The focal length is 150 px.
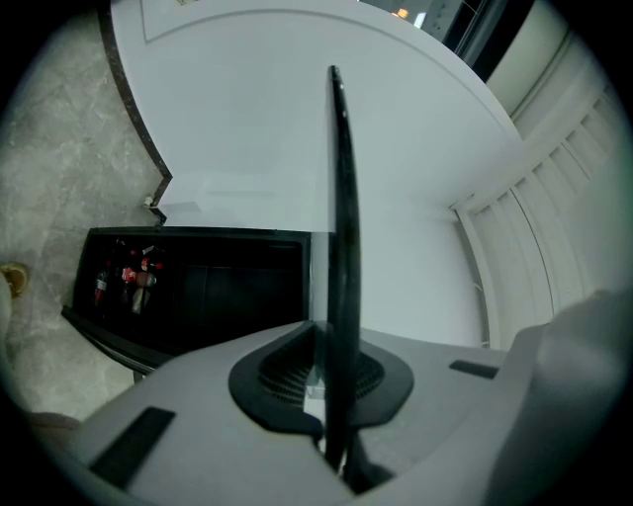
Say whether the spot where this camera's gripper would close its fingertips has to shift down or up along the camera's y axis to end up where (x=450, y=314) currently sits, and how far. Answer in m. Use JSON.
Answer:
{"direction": "down", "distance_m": 0.465}

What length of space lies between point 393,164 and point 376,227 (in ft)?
1.50

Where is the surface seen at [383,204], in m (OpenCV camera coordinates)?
(0.531, -0.376, 1.114)

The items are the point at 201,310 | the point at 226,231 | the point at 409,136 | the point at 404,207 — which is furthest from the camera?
the point at 404,207

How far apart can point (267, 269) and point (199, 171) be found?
2.766 feet

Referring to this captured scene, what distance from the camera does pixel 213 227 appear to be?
0.38 meters

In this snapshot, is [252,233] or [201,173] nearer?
[252,233]

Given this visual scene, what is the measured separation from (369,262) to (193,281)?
969 mm

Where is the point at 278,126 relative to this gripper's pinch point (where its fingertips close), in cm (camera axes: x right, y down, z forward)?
(-20.6, -69.7, 51.4)

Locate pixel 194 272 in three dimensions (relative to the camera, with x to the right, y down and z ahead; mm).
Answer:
(-567, 99, 576)

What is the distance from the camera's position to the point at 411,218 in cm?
115.0

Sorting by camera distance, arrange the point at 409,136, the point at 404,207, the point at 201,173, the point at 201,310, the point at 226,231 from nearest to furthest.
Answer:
the point at 226,231, the point at 201,310, the point at 409,136, the point at 201,173, the point at 404,207

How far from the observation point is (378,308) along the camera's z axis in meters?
0.82

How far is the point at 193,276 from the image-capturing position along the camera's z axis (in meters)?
0.57

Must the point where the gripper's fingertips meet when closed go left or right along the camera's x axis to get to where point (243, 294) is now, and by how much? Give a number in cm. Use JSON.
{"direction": "left", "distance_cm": 32.3}

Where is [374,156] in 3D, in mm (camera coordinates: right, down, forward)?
(360, -594, 815)

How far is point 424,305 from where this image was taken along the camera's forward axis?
89.5 cm

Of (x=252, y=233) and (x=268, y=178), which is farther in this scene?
(x=268, y=178)

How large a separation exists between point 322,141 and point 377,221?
652 millimetres

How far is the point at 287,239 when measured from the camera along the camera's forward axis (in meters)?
0.42

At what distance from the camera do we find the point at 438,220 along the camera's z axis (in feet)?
4.12

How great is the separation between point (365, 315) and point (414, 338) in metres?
0.42

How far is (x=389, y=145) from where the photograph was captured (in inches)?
29.01

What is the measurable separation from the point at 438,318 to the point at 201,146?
195.9 cm

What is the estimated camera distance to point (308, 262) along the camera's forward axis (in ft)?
1.33

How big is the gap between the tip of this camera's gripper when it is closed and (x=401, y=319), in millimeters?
968

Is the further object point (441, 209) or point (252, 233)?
point (441, 209)
